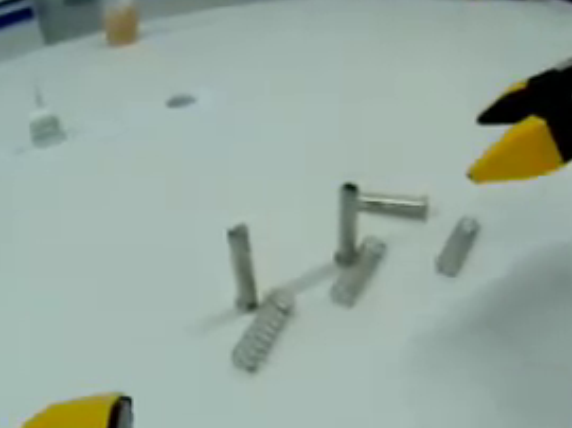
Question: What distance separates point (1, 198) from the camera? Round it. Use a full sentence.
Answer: Point (1, 198) sits 39 cm from the camera.

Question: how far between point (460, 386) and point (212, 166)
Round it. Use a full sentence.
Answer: The segment joining point (460, 386) and point (212, 166) has a length of 29 cm.

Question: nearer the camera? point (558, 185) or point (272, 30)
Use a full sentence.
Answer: Depth-wise, of point (558, 185) and point (272, 30), the nearer is point (558, 185).

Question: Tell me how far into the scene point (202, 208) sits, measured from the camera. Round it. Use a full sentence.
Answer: Measured from the camera, point (202, 208) is 36 cm away.

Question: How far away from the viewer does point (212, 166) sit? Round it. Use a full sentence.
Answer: Point (212, 166) lies at roughly 41 cm from the camera.

